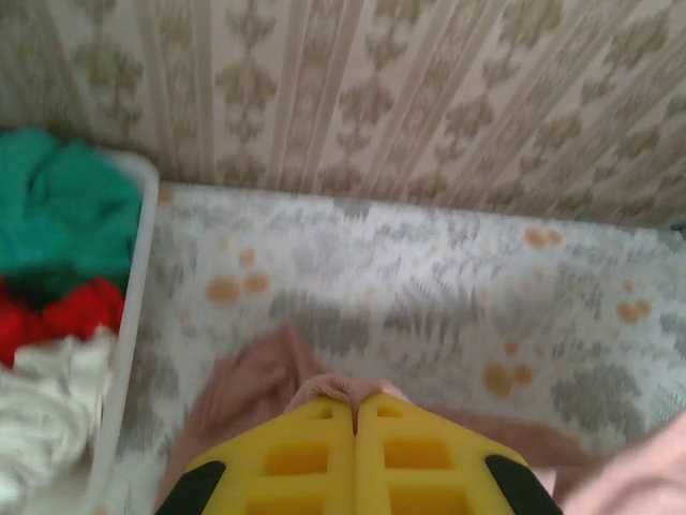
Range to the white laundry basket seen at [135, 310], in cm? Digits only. 36
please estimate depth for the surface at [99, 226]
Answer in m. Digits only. 0.37
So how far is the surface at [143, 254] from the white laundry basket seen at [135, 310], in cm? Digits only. 6
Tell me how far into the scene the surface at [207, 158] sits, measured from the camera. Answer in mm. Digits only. 556
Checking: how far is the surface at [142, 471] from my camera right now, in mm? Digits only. 396
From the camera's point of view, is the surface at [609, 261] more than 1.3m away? nope
